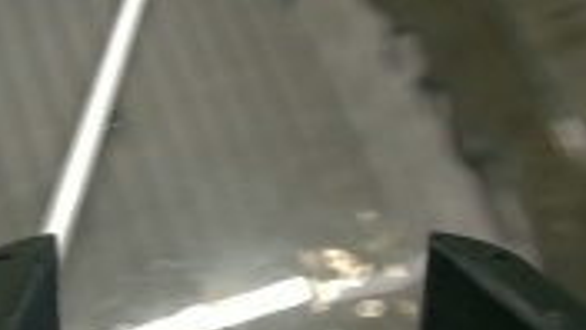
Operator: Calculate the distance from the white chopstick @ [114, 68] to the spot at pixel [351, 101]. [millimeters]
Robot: Roughly 78 millimeters
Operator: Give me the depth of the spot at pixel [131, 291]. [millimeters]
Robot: Roughly 192 millimeters
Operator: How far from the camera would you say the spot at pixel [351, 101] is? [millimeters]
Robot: Roughly 246 millimeters
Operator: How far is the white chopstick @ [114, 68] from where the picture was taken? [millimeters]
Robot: Roughly 219 millimeters
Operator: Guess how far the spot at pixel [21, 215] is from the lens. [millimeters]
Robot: Roughly 193 millimeters
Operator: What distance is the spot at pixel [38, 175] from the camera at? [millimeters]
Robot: Roughly 200 millimeters
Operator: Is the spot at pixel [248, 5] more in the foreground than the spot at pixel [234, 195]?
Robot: No
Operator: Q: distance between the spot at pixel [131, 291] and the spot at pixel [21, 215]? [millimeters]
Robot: Roughly 38 millimeters
